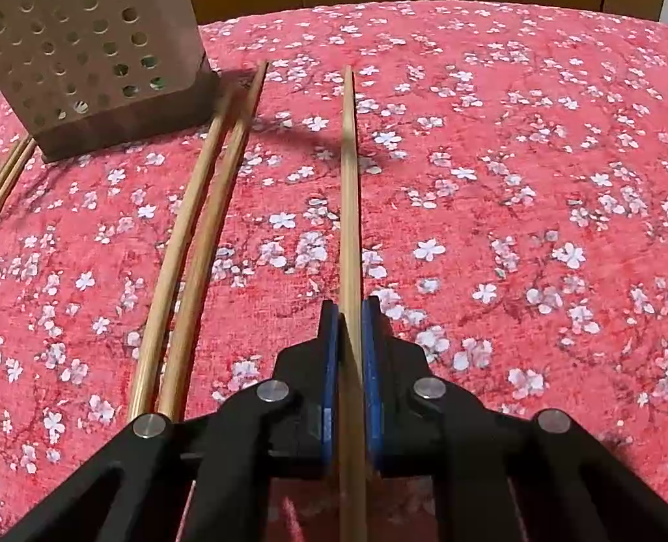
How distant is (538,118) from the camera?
17.9 centimetres

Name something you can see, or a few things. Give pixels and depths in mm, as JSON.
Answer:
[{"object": "single chopstick", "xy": [349, 179], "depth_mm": 165}, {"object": "perforated utensil holder", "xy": [85, 35], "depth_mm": 145}]

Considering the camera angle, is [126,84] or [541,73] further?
[541,73]

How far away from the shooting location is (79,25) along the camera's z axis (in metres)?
0.140

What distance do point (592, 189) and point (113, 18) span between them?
0.778 ft

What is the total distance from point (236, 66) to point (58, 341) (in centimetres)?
19.8

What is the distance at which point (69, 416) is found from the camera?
0.121 meters

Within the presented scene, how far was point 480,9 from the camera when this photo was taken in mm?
256

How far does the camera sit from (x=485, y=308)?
12.8 cm

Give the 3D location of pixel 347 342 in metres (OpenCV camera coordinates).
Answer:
(0.004, 0.022, 0.125)

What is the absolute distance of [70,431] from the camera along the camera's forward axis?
0.118 metres

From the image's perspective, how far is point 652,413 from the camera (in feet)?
0.316

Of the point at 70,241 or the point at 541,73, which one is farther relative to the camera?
the point at 541,73

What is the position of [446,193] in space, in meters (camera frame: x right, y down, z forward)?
(0.046, -0.031, 0.157)

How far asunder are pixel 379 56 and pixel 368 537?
245 mm

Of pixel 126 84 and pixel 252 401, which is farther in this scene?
pixel 126 84

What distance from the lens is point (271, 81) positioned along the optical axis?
21.8 centimetres

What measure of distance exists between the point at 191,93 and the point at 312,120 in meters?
0.069
